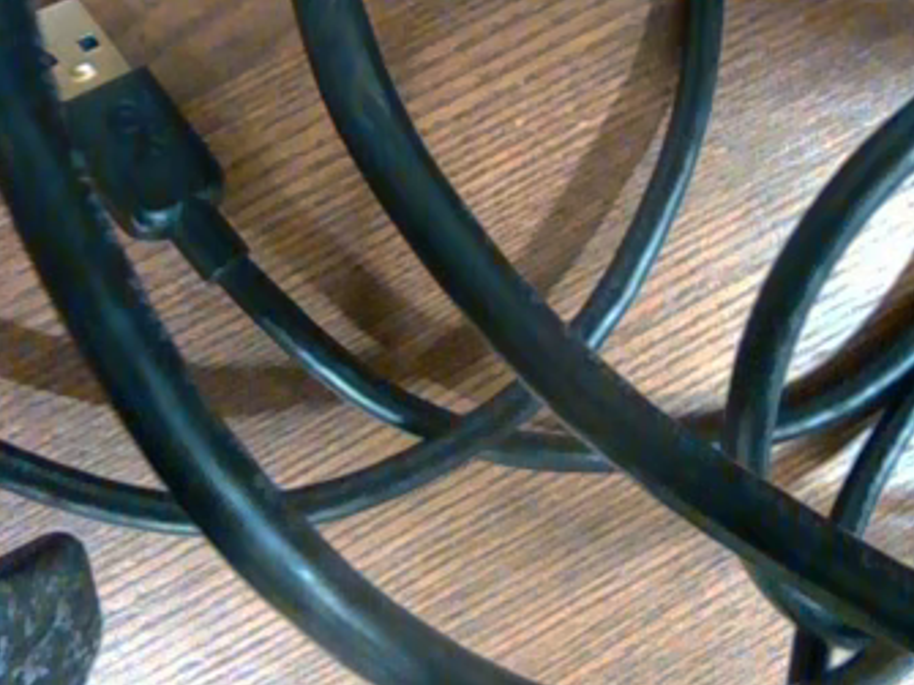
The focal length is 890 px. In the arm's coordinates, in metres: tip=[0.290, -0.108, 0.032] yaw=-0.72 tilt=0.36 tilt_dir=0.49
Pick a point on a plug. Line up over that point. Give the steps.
Plug: at (140, 148)
Where the gripper would land: (530, 590)
Error right in the image ≈ -0.048 m
Error up in the image ≈ 0.047 m
Image right, in the arm's axes = (cos(yaw), sin(yaw)) = (cos(-0.72), sin(-0.72)) = (0.752, -0.659)
Image up, in the arm's axes = (-sin(yaw), cos(yaw)) = (0.659, 0.752)
Move = error right × image right + error up × image up = -0.048 × (0.752, -0.659) + 0.047 × (0.659, 0.752) = (-0.005, 0.067) m
Goal = tip + move = (0.290, -0.108) + (-0.005, 0.067) = (0.285, -0.041) m
Length of the move = √((-0.005)² + 0.067²) = 0.067 m
Already lined up (within 0.02 m)? 0.067 ≥ 0.02, so no
